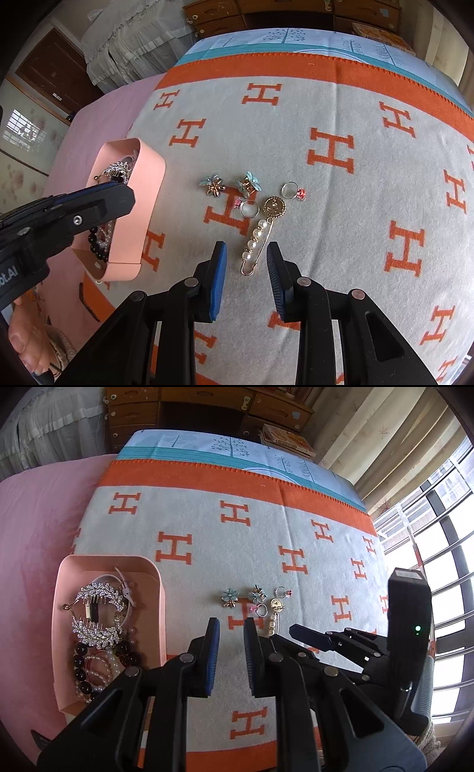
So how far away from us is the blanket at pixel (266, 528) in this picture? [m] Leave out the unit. 0.275
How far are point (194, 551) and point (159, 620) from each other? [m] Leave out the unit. 0.108
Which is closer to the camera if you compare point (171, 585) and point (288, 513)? point (171, 585)
